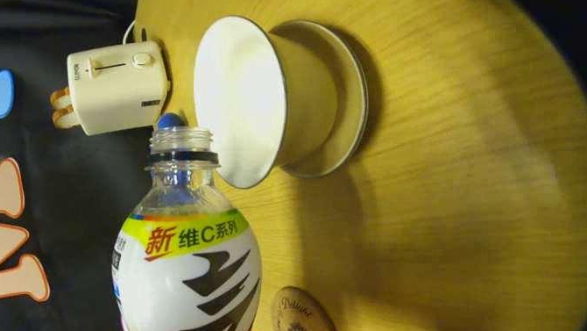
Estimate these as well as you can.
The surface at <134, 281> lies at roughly 0.064 m from the camera.
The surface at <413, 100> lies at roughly 0.121 m from the camera.
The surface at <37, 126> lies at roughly 0.446 m from the camera.
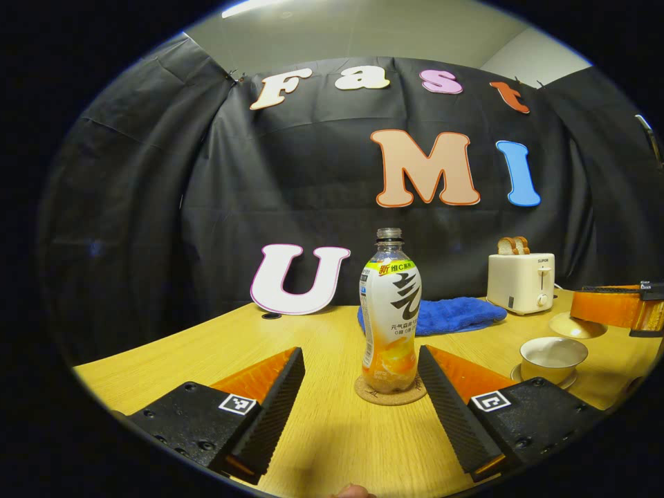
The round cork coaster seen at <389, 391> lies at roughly 0.182 m from the camera.
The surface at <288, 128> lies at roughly 0.721 m from the camera.
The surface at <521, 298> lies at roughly 0.352 m from the camera.
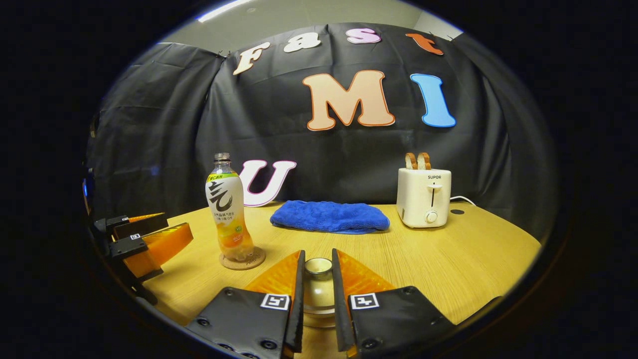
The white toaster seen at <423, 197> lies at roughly 0.330 m from the camera.
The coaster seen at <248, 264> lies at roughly 0.225 m from the camera.
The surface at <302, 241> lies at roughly 0.347 m from the camera.
